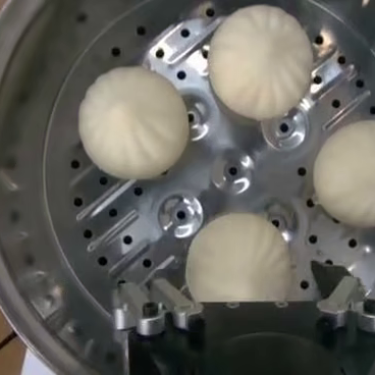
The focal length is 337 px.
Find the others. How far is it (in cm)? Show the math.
Position in the image: (134, 120)
Edge pixels: (133, 66), (133, 179)
Apparent size = 179 − 66 = 113 px
Real size ≈ 7.3 cm
Distance = focal length × real size ÷ apparent size = 337 × 7.3 ÷ 113 = 21.8 cm
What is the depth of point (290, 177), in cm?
25.6
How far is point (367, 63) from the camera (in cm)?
25.3
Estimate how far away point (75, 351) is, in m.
0.192
